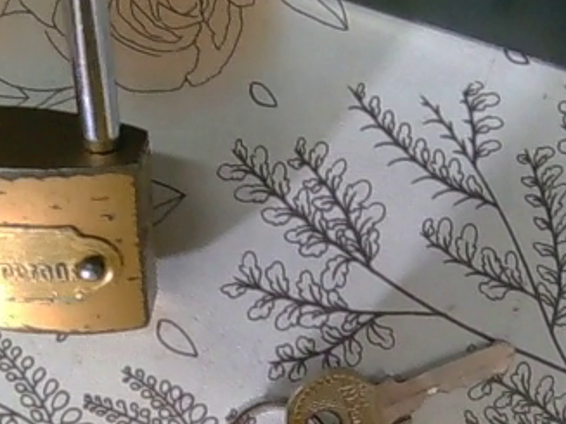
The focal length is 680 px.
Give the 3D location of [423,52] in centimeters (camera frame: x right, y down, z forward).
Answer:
(2.0, -2.3, 10.2)

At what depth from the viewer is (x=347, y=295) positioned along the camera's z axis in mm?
96

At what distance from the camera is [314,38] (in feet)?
0.333

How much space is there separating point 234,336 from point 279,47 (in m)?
0.042

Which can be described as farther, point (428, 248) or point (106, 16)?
point (428, 248)

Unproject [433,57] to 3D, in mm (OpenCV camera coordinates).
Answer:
(22, -22, 102)

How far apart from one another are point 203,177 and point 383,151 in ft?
0.086

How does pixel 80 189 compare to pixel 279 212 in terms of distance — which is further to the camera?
pixel 279 212

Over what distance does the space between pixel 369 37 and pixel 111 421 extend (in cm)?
6.7

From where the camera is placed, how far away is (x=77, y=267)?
0.255 feet

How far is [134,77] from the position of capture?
3.90 inches

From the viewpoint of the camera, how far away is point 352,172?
99mm

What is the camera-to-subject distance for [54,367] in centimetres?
9.3

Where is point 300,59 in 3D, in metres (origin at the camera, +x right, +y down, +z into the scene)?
(0.002, -0.022, 0.101)

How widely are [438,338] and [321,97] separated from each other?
0.127 ft

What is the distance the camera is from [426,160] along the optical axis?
100 mm

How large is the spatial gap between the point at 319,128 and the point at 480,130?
2.4 cm

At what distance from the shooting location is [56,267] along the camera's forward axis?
7.7cm

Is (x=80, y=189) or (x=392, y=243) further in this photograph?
(x=392, y=243)

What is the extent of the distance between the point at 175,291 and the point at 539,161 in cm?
5.6

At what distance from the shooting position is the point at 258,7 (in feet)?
0.333
